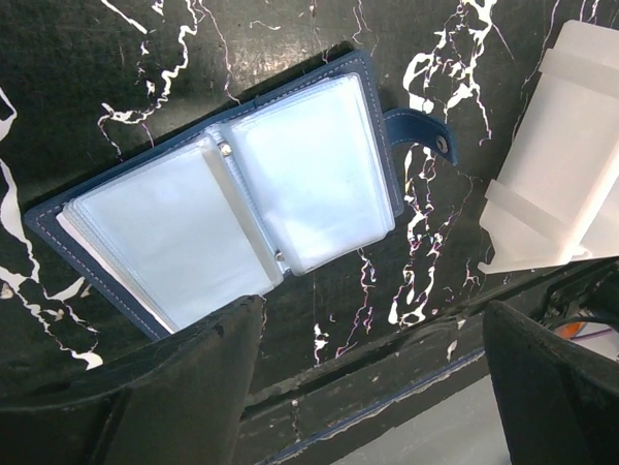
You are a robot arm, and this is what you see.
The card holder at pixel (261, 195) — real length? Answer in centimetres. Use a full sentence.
Tip to tip, the card holder at pixel (261, 195) measures about 19 cm.
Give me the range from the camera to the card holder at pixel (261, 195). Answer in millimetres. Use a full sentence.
Measured from the camera, the card holder at pixel (261, 195) is 217 mm away.
